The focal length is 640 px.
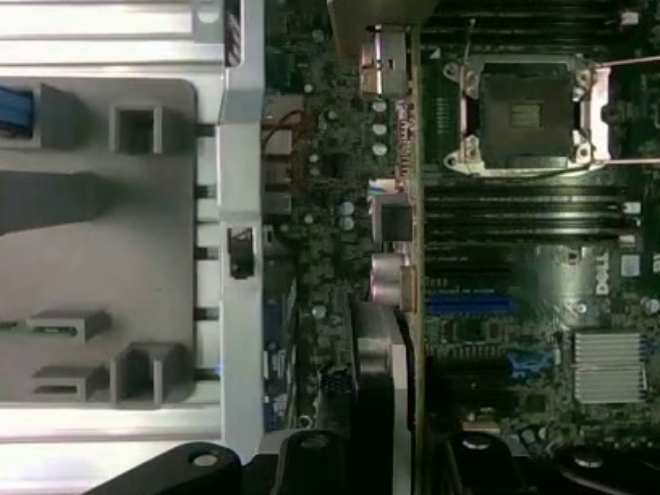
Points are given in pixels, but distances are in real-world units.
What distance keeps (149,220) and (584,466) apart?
1.150 feet

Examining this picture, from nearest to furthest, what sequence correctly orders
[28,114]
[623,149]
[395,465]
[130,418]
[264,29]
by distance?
1. [395,465]
2. [264,29]
3. [28,114]
4. [623,149]
5. [130,418]

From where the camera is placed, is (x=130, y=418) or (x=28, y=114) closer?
(x=28, y=114)

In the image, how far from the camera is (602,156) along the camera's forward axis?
0.38 m

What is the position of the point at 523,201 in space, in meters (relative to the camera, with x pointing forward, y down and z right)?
(0.392, -0.029, 0.121)

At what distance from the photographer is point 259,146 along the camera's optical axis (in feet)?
0.80

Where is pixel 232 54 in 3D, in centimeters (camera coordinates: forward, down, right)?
(25.5, -7.8, -4.0)

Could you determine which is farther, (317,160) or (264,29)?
(317,160)

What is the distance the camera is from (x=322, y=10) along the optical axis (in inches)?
15.07

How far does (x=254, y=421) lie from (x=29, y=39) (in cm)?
30.2

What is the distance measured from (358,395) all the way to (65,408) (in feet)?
1.15

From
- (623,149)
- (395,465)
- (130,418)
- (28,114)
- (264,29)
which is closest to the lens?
(395,465)

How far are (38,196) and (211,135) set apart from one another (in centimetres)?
12.1

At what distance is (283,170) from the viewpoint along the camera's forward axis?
14.83 inches

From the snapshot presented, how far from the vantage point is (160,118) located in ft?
1.20

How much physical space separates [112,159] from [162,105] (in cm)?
6.3

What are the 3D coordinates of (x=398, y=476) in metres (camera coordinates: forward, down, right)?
(0.133, 0.047, 0.014)

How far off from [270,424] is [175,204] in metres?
0.18

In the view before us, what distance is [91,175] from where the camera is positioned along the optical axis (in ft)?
1.34

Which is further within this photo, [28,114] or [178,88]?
[178,88]

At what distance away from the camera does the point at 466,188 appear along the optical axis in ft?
1.28

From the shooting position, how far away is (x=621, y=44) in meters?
0.38

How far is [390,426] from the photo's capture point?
134mm
